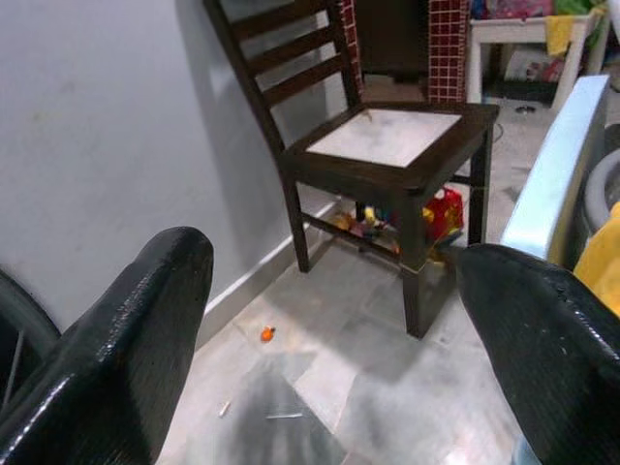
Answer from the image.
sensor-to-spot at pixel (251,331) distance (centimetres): 111.1
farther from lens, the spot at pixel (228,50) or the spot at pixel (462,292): spot at pixel (228,50)
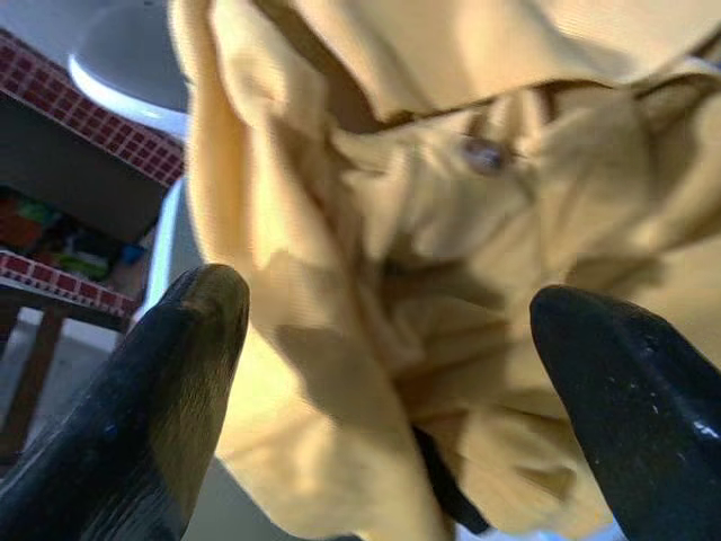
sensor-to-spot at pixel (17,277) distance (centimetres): 98.6
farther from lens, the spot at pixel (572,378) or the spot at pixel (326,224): spot at pixel (326,224)
